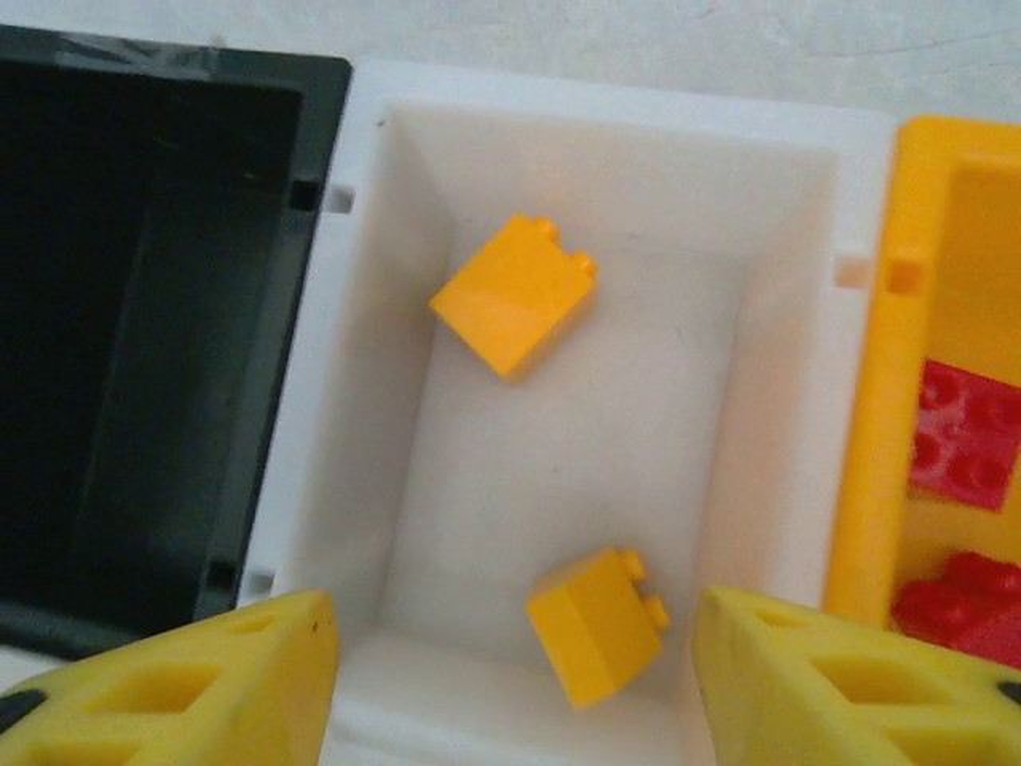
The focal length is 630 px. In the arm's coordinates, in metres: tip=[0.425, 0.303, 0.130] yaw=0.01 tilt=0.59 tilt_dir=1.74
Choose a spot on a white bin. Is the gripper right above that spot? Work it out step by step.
White bin: at (401, 481)
Spot straight below the gripper: (550, 535)
Offset right in the picture ≈ -0.049 m
Offset up in the picture ≈ 0.018 m
Picture right, in the arm's axes = (cos(yaw), sin(yaw)) = (cos(0.01), sin(0.01)) = (1.000, 0.010)
Picture up, in the arm's axes = (-sin(yaw), cos(yaw)) = (-0.010, 1.000)
Move = offset right × picture right + offset up × picture up = -0.049 × (1.000, 0.010) + 0.018 × (-0.010, 1.000) = (-0.049, 0.018) m
Goal = tip + move = (0.425, 0.303) + (-0.049, 0.018) = (0.376, 0.321) m
Distance to move = √((-0.049)² + 0.018²) = 0.052 m
Lined up (within 0.02 m)? 0.052 ≥ 0.02, so no
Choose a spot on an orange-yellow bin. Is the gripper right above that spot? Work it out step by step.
Orange-yellow bin: at (870, 401)
Spot straight below the gripper: (550, 535)
Offset right in the picture ≈ 0.067 m
Offset up in the picture ≈ 0.034 m
Picture right, in the arm's axes = (cos(yaw), sin(yaw)) = (cos(0.01), sin(0.01)) = (1.000, 0.010)
Picture up, in the arm's axes = (-sin(yaw), cos(yaw)) = (-0.010, 1.000)
Move = offset right × picture right + offset up × picture up = 0.067 × (1.000, 0.010) + 0.034 × (-0.010, 1.000) = (0.067, 0.035) m
Goal = tip + move = (0.425, 0.303) + (0.067, 0.035) = (0.492, 0.338) m
Distance to move = √(0.067² + 0.035²) = 0.076 m
Lined up (within 0.02 m)? 0.076 ≥ 0.02, so no
